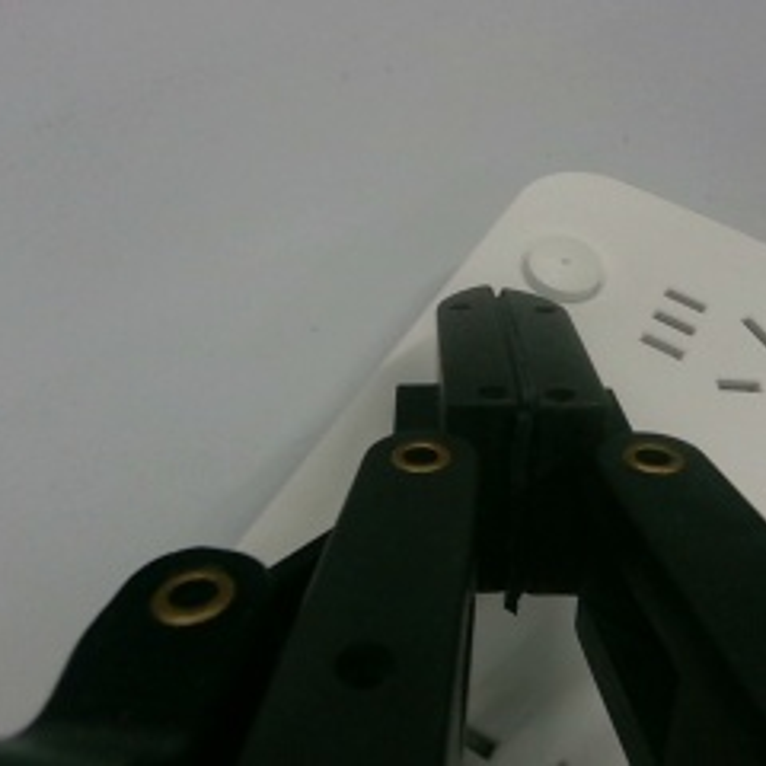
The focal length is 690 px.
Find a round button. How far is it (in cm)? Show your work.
Position in the image: (563, 263)
Edges: (525, 269), (601, 269)
Size in pixels = 601 − 525 = 76 px
Physical size ≈ 1.5 cm
Depth = focal length × physical size ÷ size in pixels = 690 × 1.5 ÷ 76 = 13.6 cm
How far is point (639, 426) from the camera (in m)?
0.112
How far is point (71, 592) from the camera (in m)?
0.120
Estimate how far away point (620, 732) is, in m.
0.071
